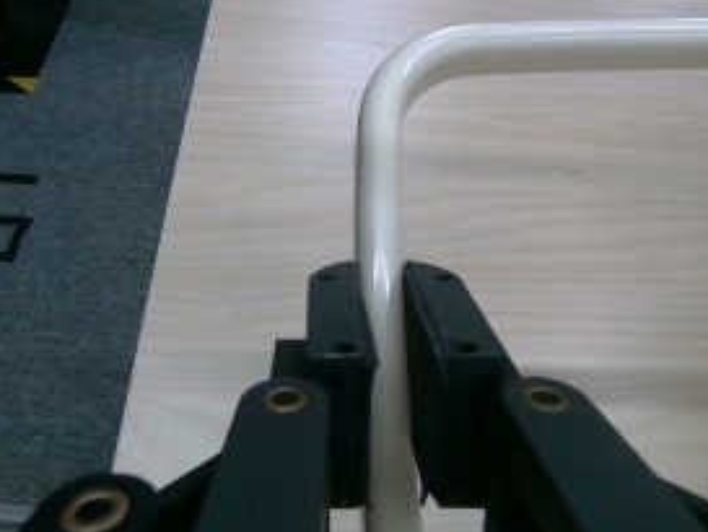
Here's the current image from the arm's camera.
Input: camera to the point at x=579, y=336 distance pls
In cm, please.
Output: 24.4 cm
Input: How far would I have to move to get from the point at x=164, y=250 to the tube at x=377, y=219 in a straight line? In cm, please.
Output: 16.6 cm
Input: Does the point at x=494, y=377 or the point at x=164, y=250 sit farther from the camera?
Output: The point at x=164, y=250
